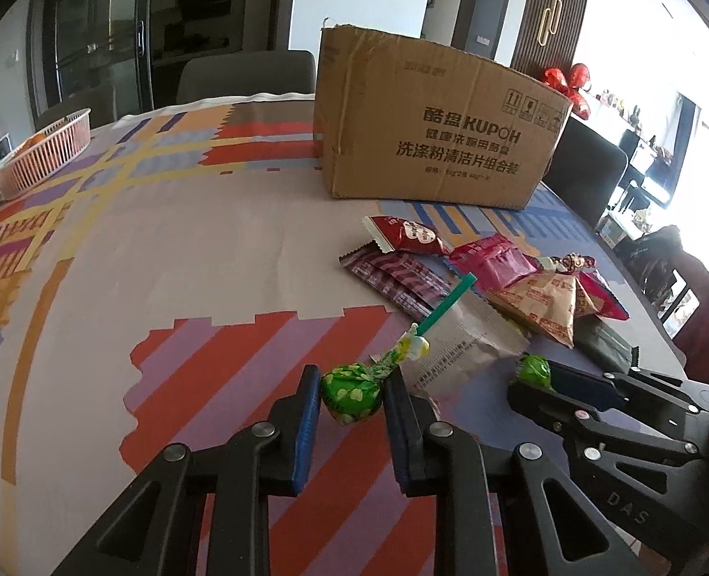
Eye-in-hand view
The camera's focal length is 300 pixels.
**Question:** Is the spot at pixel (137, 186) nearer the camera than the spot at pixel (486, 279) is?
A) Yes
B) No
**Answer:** B

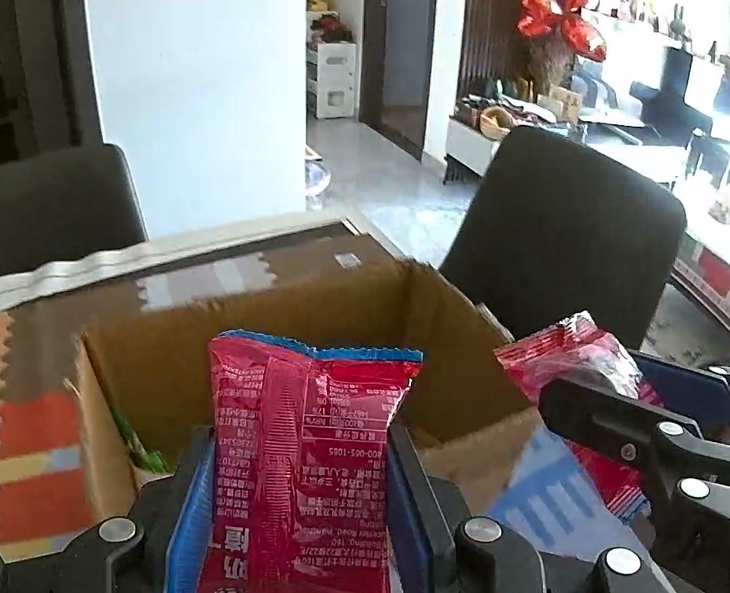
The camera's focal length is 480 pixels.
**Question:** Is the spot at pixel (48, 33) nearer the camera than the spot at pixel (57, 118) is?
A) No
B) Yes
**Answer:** B

